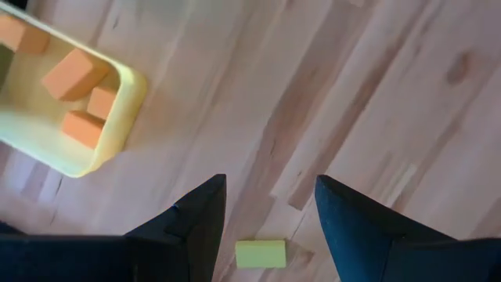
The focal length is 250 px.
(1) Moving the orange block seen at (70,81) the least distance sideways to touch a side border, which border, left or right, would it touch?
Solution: Left.
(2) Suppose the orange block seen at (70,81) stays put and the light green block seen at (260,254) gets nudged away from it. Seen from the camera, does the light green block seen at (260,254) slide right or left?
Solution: Right.
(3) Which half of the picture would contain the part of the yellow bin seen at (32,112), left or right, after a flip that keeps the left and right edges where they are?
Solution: Left.
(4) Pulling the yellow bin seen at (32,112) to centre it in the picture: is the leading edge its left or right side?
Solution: Right.
